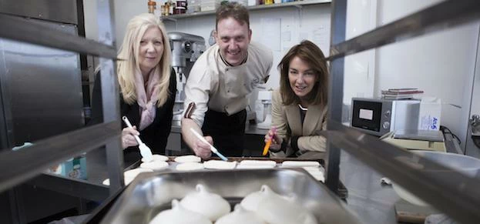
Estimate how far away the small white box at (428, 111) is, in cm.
186.8
